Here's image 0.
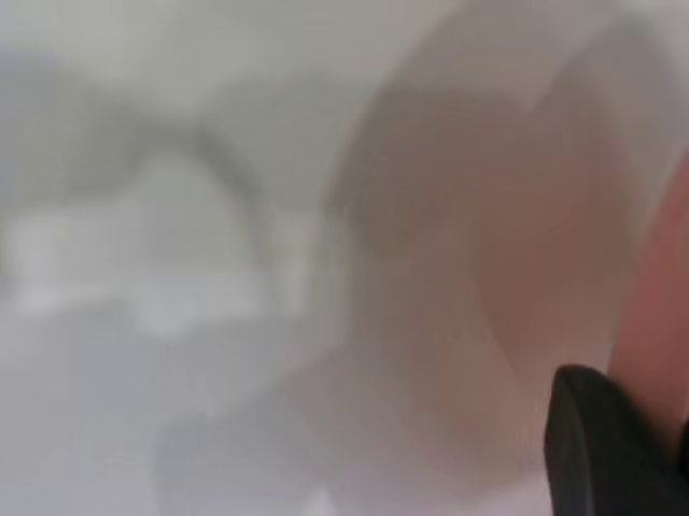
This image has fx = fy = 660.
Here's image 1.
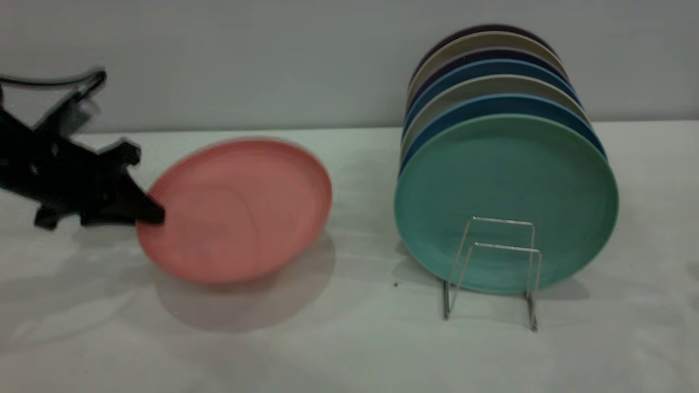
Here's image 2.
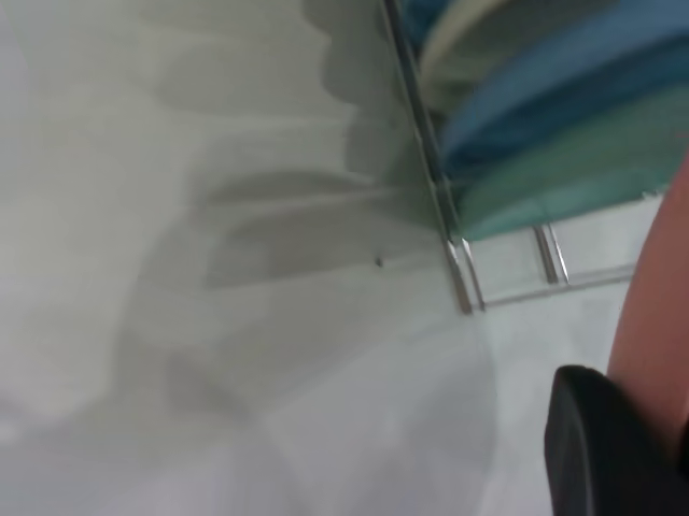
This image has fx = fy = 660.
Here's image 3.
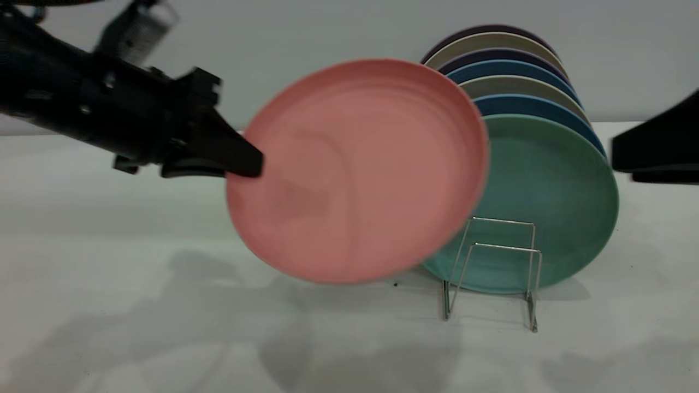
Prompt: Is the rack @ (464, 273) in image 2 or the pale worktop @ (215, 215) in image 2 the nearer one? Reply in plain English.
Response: Pretty sure it's the pale worktop.

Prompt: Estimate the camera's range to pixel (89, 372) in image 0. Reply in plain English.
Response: Pixel (89, 372) in image 0 sits about 13.2 centimetres away.

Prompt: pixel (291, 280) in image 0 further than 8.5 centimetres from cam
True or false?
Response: true

